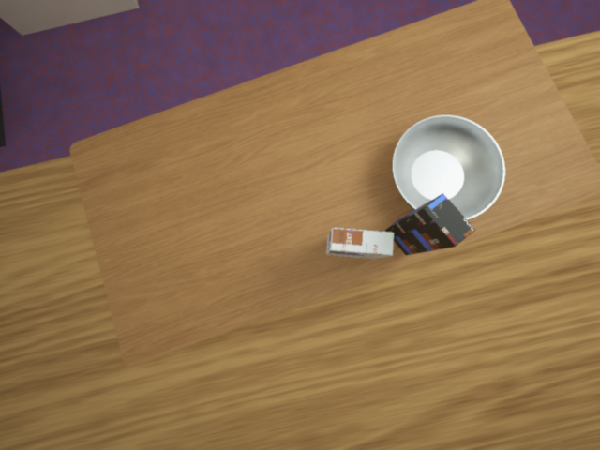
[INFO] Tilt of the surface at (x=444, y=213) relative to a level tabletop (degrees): 0
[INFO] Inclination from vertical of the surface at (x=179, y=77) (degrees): 90
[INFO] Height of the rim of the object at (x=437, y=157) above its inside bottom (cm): 3.2
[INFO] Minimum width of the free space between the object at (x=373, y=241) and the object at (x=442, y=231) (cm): 1.9
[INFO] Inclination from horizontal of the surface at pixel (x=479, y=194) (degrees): 40
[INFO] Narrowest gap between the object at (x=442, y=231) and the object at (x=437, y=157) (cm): 1.1
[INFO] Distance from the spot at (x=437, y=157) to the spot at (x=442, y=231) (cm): 18.4
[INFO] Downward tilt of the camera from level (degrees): 81
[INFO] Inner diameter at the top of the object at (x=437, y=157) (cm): 12.9
